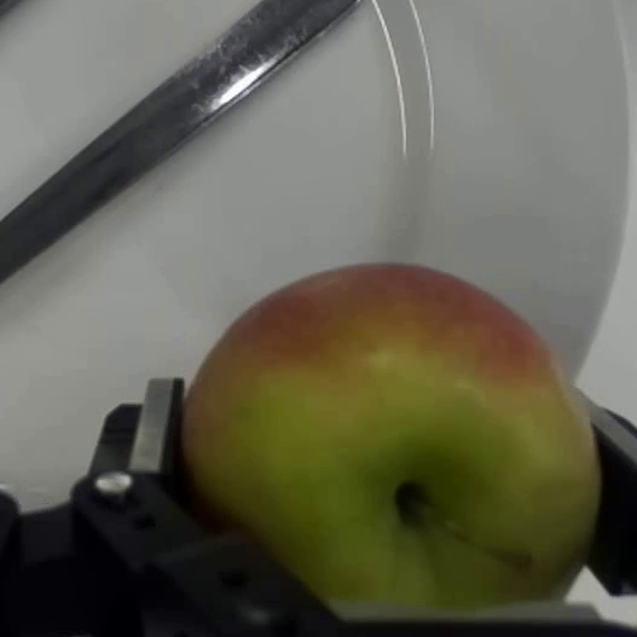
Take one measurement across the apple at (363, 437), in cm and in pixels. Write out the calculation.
Real size ≈ 6.1 cm
Edges: (184, 437), (592, 437)
Apparent size = 592 - 184 = 408 px
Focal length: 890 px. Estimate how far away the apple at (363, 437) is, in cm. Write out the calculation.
Distance = focal length × real size / apparent size = 890 × 6.1 / 408 = 13.3 cm
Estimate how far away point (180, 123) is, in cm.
21.2
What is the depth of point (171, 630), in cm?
10.2
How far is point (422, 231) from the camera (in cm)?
21.8
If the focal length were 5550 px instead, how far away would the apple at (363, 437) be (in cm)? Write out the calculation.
Distance = focal length × real size / apparent size = 5550 × 6.1 / 408 = 83.0 cm
